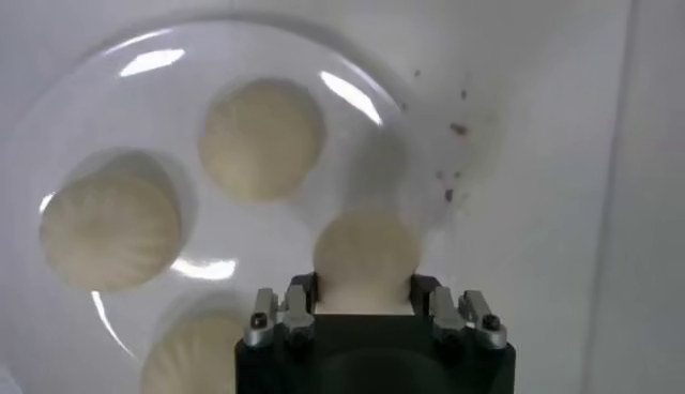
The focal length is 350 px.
Q: Can you tell if point (640, 161) is more than 7 inches away from the camera?
A) Yes
B) No
A: A
Q: Looking at this photo, what's the depth of point (643, 152)?
A) 20.4 inches
B) 36.3 inches
C) 64.4 inches
D) 11.5 inches
A: D
Q: Could you work out the distance between point (640, 78) and point (670, 188)?
A) 2.3 inches
B) 3.8 inches
A: B
Q: Estimate the real-world distance between point (624, 237) and point (527, 314).
A) 1.5 inches
B) 0.9 inches
C) 4.1 inches
D) 2.5 inches
A: C
Q: Find the distance between point (624, 237) and the camera.
A) 123.6 inches
B) 56.4 inches
C) 11.7 inches
D) 25.7 inches
A: C
Q: Tell me how far into the scene point (640, 78) sits, measured from the camera.
A) 11.6 inches
B) 6.0 inches
C) 22.4 inches
A: A
